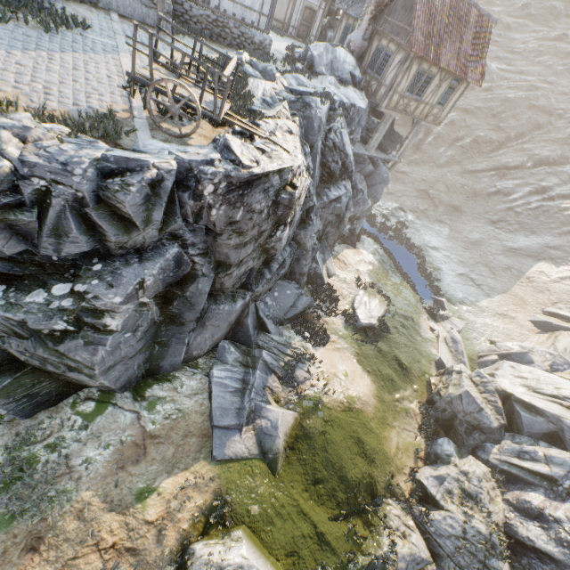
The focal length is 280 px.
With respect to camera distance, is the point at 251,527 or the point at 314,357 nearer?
the point at 251,527

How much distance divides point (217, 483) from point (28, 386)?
18.9 ft

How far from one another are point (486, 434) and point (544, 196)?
33.9m

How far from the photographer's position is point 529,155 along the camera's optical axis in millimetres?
37844

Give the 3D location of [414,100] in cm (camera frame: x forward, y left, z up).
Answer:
(1869, -850, 1212)

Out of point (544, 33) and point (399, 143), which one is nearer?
point (399, 143)

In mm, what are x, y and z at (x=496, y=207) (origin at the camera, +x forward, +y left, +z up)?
(33688, -25002, 9106)

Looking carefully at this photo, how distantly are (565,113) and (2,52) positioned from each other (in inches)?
2574

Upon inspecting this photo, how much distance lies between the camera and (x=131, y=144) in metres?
6.05

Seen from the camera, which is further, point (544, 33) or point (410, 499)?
point (544, 33)

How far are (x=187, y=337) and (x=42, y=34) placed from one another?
9.42 meters

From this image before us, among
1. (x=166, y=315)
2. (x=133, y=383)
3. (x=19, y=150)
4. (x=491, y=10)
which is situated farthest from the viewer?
(x=491, y=10)

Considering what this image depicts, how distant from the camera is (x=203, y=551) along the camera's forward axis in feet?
23.8

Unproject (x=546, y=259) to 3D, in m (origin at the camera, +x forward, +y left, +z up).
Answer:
(29.53, -27.09, 2.63)

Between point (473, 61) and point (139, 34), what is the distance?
1998 centimetres

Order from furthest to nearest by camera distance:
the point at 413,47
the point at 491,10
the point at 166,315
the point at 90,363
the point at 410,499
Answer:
the point at 491,10, the point at 413,47, the point at 410,499, the point at 166,315, the point at 90,363

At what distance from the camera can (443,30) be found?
655 inches

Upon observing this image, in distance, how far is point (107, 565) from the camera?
6559mm

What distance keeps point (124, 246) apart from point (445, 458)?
15032mm

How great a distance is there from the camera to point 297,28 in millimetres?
23297

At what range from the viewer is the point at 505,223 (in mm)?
32531

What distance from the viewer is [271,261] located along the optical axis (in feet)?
36.1

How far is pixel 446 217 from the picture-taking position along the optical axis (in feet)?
108
